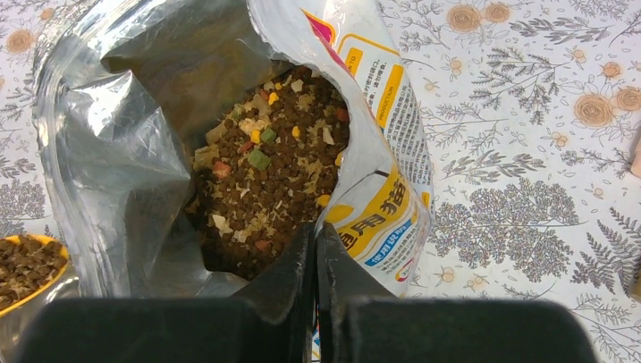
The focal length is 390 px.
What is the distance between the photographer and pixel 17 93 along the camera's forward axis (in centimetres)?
52.4

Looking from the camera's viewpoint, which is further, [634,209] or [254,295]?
[634,209]

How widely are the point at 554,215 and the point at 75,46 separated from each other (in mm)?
433

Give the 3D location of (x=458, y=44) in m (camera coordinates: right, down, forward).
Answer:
(0.166, -0.165, 0.466)

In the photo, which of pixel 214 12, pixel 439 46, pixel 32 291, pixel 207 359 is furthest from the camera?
pixel 439 46

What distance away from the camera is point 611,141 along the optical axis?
0.414 meters

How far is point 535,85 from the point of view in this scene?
44.1cm

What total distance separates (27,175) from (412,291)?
493mm

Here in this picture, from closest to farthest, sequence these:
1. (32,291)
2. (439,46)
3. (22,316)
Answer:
(32,291) < (22,316) < (439,46)

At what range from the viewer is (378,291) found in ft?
0.274

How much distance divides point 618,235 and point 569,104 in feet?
0.489

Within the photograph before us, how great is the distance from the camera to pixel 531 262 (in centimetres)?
39.1

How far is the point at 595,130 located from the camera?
1.374 ft

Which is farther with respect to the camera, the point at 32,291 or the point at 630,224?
the point at 630,224

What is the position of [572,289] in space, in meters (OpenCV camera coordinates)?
(0.250, 0.107, 0.380)

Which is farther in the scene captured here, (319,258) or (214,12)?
(214,12)

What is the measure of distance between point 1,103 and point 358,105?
59.6 cm

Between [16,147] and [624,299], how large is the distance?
0.725 meters

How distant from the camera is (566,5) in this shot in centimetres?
46.3

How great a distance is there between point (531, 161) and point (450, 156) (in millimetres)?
86

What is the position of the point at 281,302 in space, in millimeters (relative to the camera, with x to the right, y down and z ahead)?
(-8, 24, 76)

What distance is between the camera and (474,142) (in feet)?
1.416

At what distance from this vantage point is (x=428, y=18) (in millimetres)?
480
